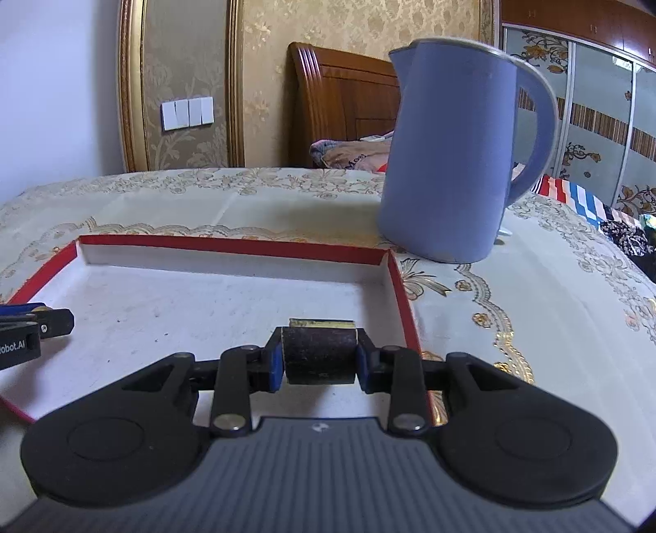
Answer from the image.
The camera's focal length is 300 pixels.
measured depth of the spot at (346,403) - 16.5 centimeters
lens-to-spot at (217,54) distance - 79.6 centimeters
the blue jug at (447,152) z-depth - 26.6 centimeters
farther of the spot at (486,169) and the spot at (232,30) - The spot at (232,30)
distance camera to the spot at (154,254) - 25.8 centimeters
